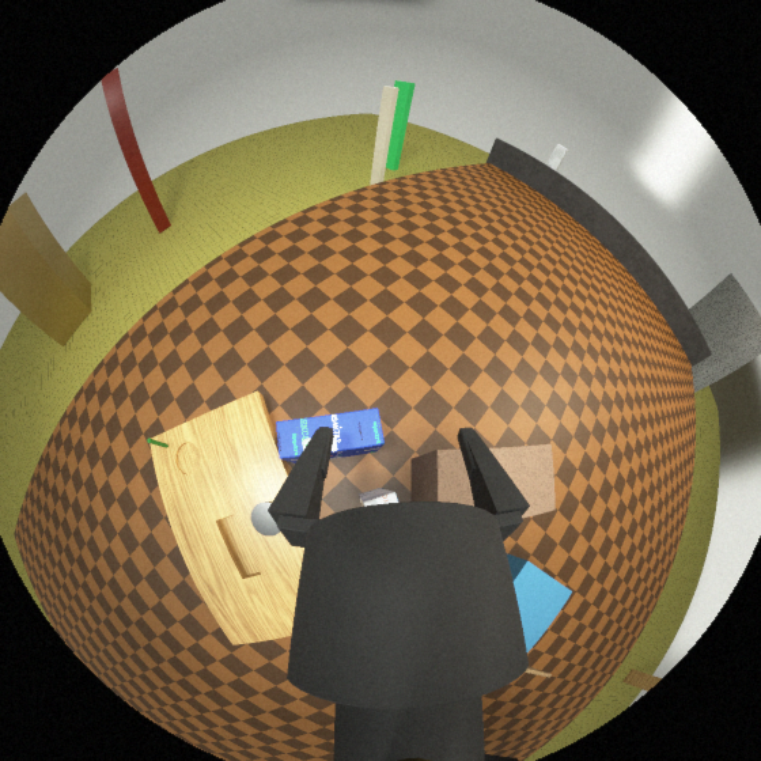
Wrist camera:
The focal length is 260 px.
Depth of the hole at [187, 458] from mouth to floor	0.3cm
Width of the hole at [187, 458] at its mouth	3.0cm
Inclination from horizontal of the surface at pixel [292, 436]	0 degrees
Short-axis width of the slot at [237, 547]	2.0cm
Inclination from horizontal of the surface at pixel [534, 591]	0 degrees
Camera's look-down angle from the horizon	67 degrees
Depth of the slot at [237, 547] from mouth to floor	1.2cm
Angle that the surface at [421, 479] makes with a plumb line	0 degrees
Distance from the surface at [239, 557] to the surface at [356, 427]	16.4cm
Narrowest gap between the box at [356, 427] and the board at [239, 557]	0.7cm
